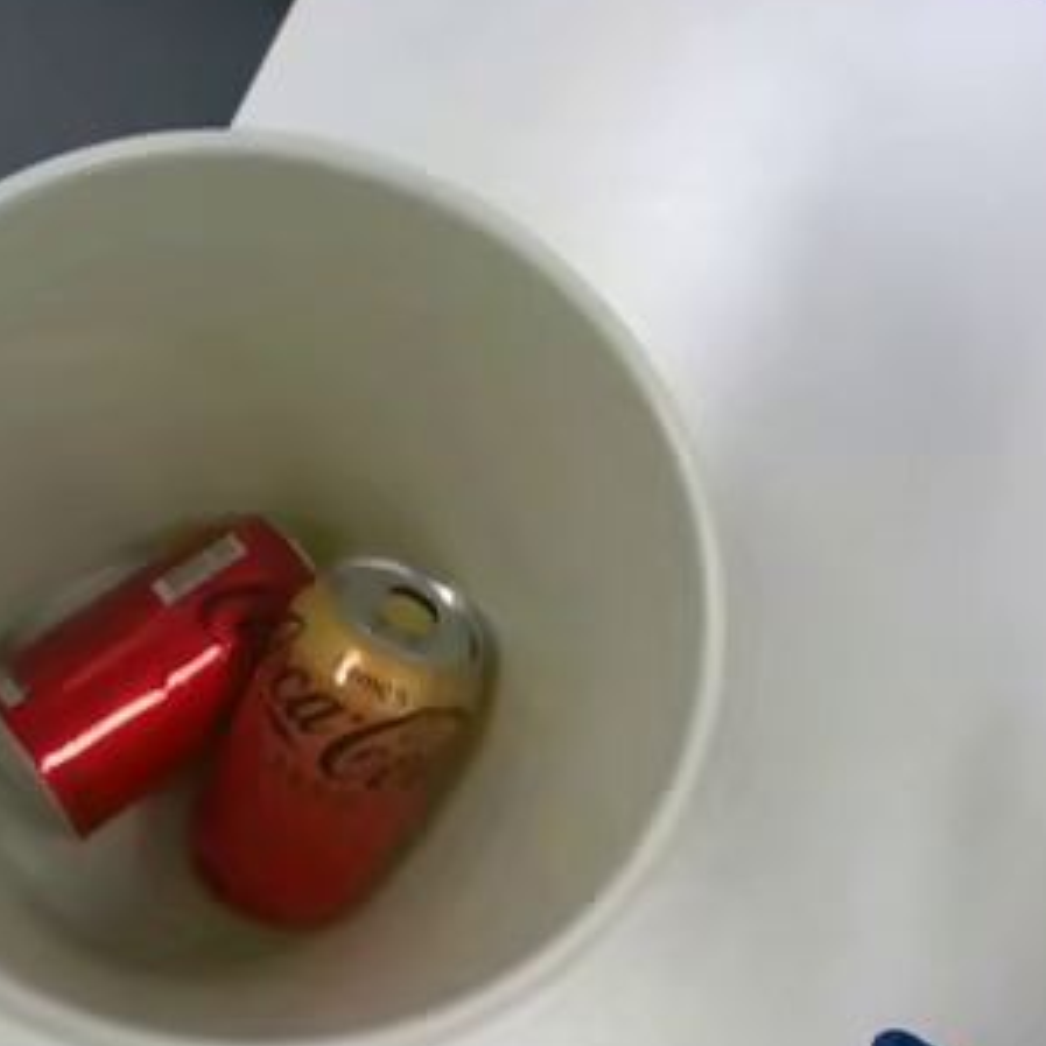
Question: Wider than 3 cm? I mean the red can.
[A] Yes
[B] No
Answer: A

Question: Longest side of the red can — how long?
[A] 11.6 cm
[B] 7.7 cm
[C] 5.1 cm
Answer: A

